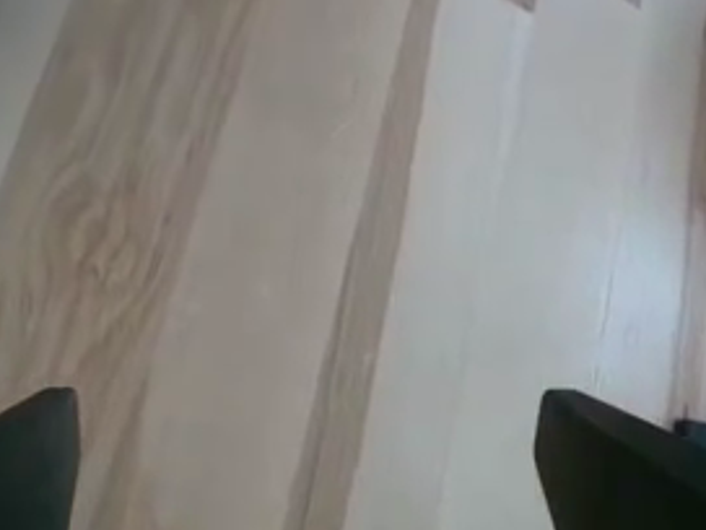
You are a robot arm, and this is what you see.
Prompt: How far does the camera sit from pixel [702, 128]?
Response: 31.2 centimetres.

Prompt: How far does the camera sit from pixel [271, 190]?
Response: 21.9 centimetres.

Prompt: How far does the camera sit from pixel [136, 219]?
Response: 19.9 centimetres.

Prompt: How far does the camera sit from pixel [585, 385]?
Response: 26.2 centimetres.

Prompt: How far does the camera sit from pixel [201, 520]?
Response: 19.4 centimetres.

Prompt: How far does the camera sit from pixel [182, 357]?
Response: 19.9 centimetres.

